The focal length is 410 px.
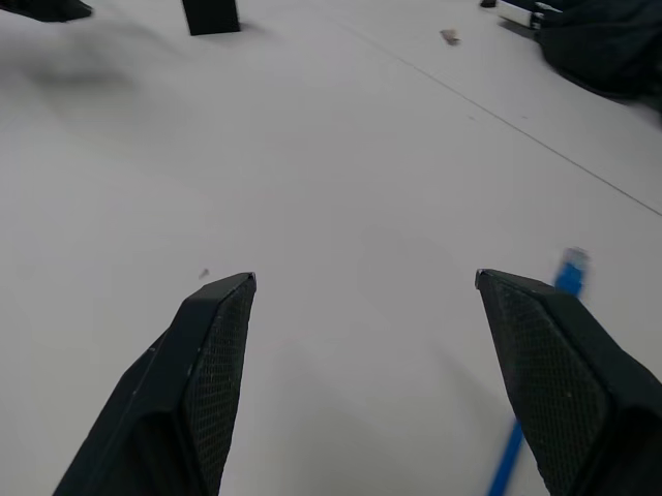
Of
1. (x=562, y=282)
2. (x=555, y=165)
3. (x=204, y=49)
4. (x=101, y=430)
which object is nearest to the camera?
(x=101, y=430)

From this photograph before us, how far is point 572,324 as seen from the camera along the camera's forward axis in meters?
0.069

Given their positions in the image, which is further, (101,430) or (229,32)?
(229,32)

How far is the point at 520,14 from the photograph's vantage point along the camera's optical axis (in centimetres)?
35.3

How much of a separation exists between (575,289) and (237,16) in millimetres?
321

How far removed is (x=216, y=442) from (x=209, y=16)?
0.349 meters

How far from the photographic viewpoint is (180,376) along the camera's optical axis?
0.061 meters

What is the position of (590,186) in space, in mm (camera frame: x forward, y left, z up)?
(247, -160, 37)

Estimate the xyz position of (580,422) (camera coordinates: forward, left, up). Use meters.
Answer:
(0.062, -0.039, -0.027)

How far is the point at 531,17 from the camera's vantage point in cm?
34.5

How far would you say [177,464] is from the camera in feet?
0.198

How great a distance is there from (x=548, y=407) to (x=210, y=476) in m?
0.058

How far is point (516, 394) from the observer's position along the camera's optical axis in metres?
0.082

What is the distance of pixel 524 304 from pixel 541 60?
13.90 inches

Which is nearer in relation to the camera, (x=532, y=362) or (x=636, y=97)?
(x=532, y=362)

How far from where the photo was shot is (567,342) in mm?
66

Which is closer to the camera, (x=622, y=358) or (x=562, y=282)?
(x=622, y=358)

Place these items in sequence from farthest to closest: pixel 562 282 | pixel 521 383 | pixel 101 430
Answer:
pixel 562 282 > pixel 521 383 > pixel 101 430

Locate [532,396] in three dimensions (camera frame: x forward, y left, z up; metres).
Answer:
(0.075, -0.038, -0.027)

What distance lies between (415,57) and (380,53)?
0.096 feet

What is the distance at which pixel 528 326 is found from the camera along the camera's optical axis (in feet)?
0.254

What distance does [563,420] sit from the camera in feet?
0.217

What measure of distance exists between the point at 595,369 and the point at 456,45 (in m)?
0.360
